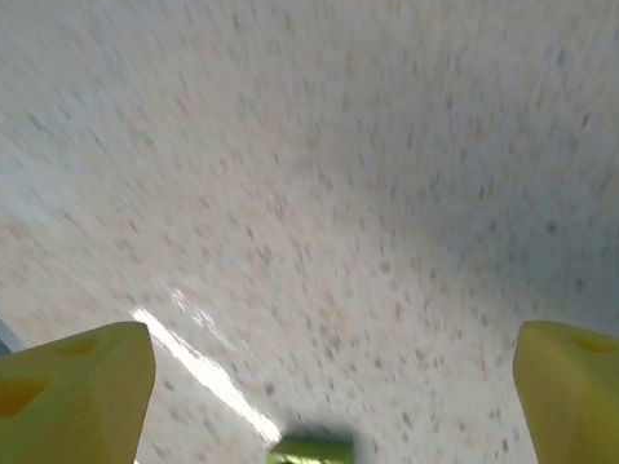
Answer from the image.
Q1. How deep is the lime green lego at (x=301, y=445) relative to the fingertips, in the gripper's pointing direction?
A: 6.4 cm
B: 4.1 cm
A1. A

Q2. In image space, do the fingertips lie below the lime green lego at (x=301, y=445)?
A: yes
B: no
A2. B

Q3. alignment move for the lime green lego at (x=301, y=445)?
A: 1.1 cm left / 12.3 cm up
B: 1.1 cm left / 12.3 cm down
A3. B

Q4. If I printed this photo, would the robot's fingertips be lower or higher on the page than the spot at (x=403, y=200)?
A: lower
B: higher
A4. A

